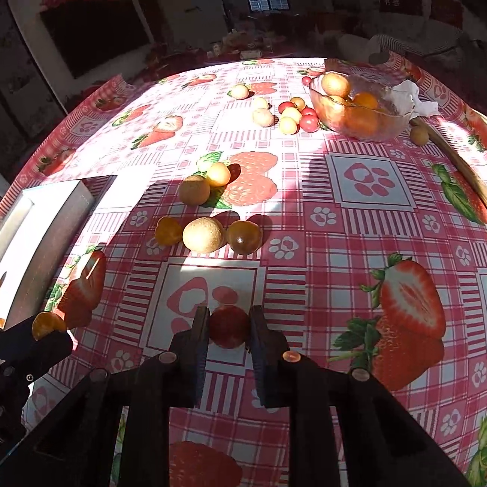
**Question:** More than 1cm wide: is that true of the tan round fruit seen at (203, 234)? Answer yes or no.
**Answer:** Yes.

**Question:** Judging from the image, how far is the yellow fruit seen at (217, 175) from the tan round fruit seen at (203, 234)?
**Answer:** Around 6.4cm.

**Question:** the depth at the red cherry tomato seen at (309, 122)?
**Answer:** Around 20.2cm.

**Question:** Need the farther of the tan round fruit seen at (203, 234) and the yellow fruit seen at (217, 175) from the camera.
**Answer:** The yellow fruit.

